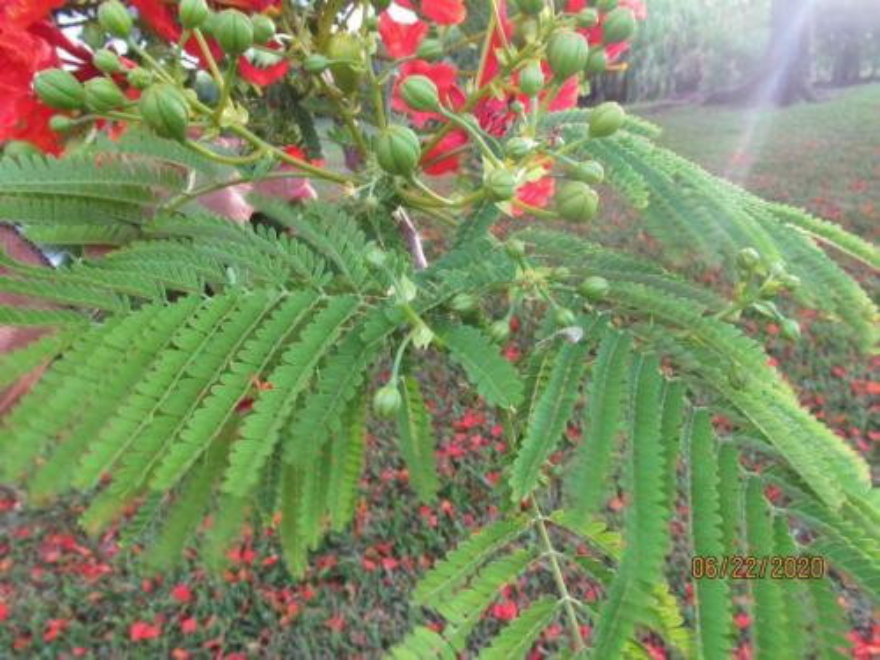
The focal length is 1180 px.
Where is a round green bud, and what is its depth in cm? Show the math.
Pixel: (164, 111)
Edge pixels: (150, 87), (183, 139)
Span in the image = sqrt((183 - 150)^2 + (139 - 87)^2) = 62 px
Real span: about 2.5 cm
Distance = focal length * real span / span in the image = 1180 * 2.5 / 62 = 47.6 cm
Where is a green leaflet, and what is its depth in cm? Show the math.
Pixel: (599, 428)
Edge pixels: (579, 520), (618, 333)
Span in the image = sqrt((618 - 579)^2 + (520 - 333)^2) = 191 px
Real span: about 7.4 cm
Distance = focal length * real span / span in the image = 1180 * 7.4 / 191 = 45.7 cm
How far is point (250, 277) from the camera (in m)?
0.48
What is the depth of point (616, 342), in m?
0.48
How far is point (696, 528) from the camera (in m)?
0.46
